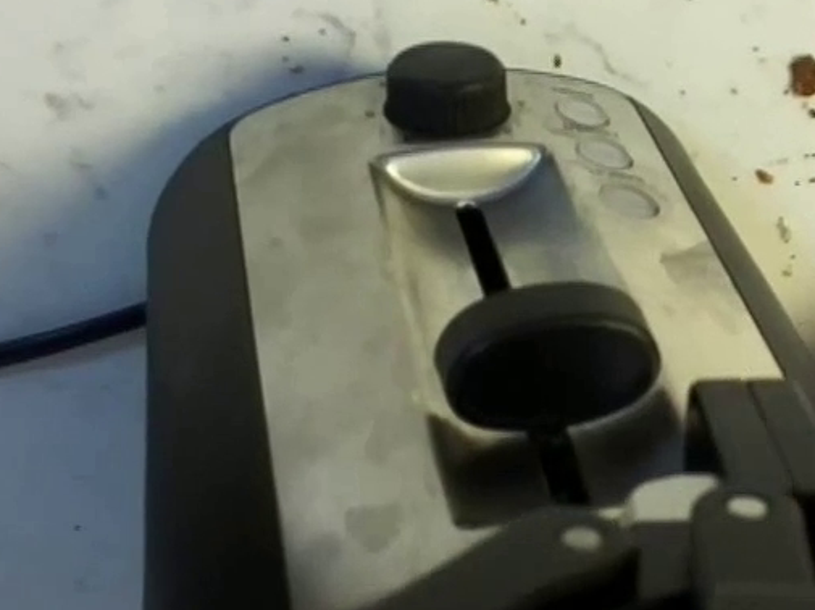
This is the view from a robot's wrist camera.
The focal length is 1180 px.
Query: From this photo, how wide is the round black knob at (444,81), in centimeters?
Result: It's about 2.7cm across.
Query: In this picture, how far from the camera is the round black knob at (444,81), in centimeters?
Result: Depth: 26.0cm.
